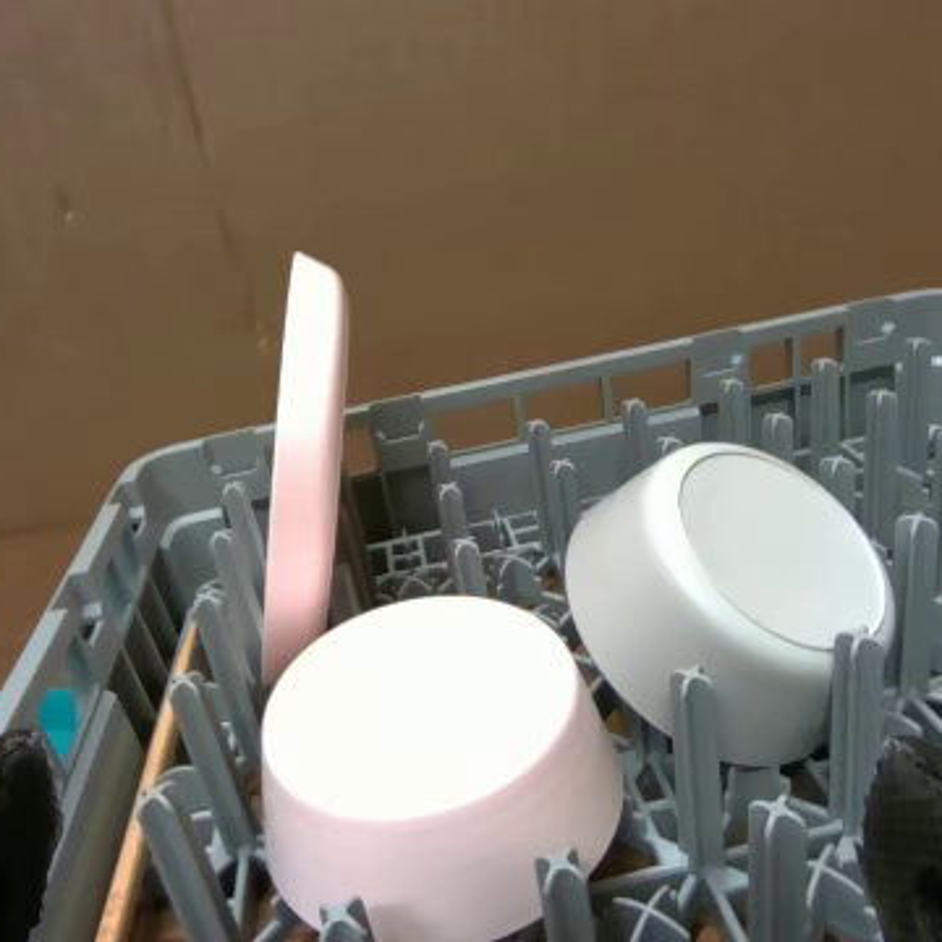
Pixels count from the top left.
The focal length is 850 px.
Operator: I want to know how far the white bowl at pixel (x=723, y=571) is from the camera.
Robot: 26.6 cm, roughly.
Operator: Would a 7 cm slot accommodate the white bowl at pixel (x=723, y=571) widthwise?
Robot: no
